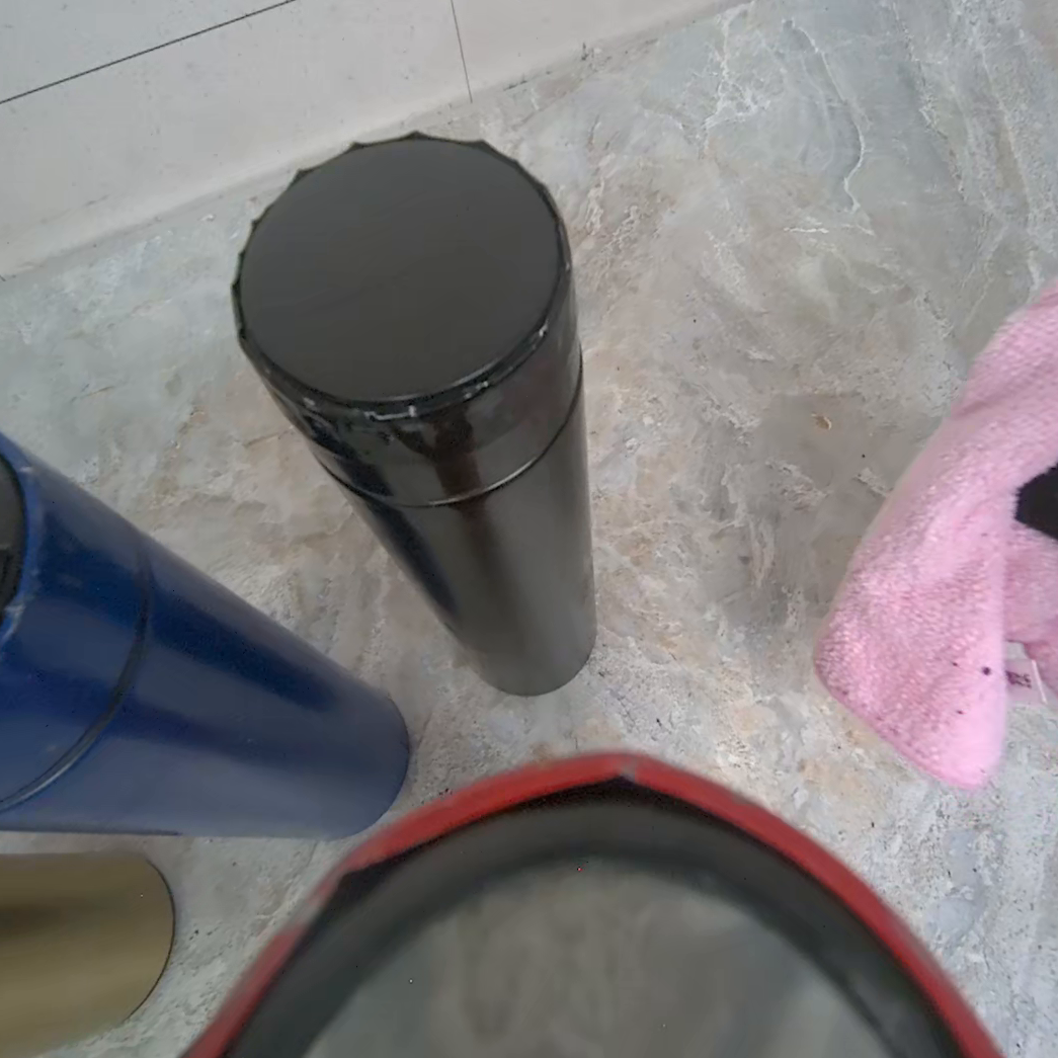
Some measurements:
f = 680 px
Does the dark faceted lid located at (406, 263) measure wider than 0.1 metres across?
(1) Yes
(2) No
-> 2
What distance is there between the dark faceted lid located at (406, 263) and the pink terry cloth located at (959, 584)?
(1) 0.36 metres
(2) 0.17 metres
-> 2
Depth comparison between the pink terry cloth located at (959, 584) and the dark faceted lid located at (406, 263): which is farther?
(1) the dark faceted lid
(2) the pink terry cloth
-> 2
